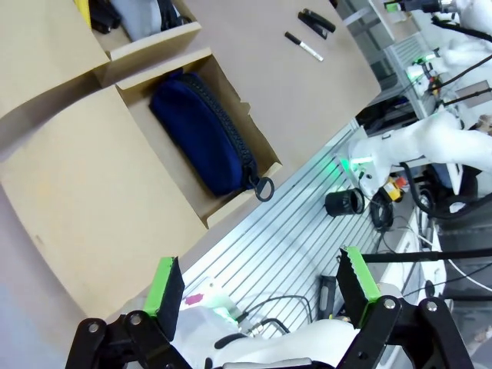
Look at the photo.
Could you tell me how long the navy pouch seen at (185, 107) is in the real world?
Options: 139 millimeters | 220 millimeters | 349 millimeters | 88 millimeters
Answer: 220 millimeters
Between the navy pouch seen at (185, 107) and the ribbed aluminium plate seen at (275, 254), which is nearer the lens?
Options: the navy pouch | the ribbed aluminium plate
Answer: the navy pouch
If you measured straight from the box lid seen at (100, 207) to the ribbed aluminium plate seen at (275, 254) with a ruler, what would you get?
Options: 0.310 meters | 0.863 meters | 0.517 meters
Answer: 0.517 meters
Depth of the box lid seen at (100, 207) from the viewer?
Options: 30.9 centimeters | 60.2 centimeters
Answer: 30.9 centimeters
